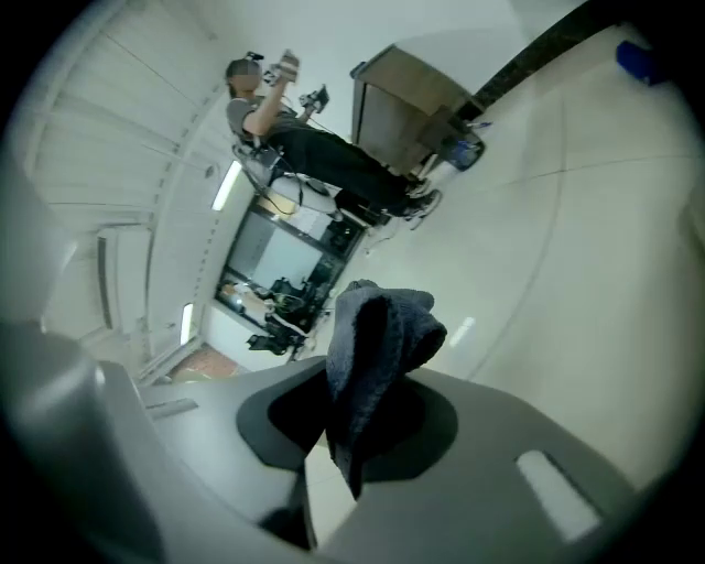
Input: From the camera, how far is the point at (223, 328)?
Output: Roughly 344.4 cm.
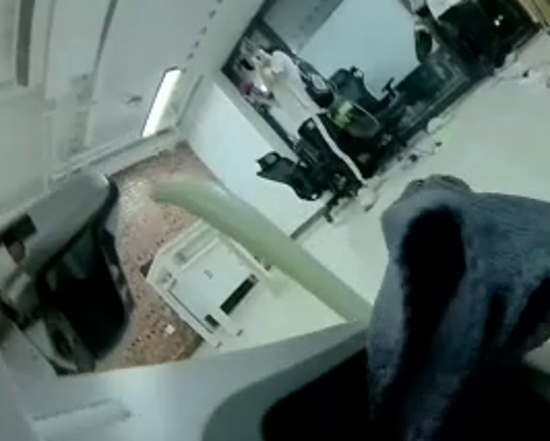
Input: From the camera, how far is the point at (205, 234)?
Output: Roughly 247.7 cm.
